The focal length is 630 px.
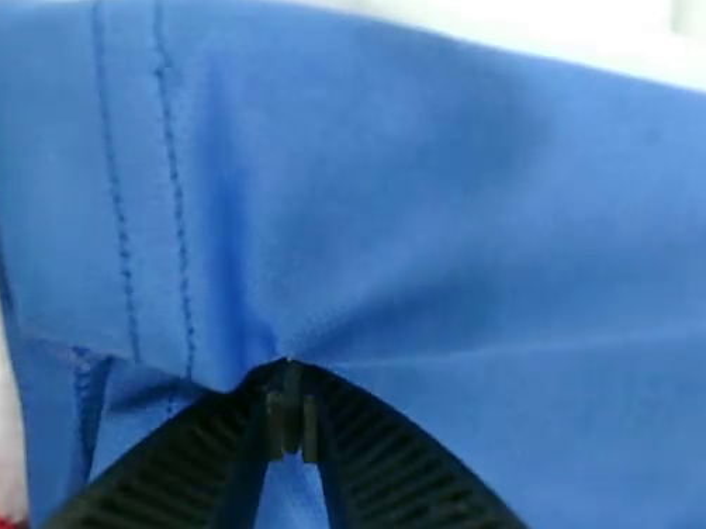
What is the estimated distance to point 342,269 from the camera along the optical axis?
0.420 ft

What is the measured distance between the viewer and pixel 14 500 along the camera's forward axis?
136 millimetres

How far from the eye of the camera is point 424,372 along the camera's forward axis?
0.484 feet

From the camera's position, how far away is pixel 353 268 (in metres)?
0.128

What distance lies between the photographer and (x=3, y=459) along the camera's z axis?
131 millimetres

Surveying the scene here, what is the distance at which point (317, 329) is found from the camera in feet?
0.429
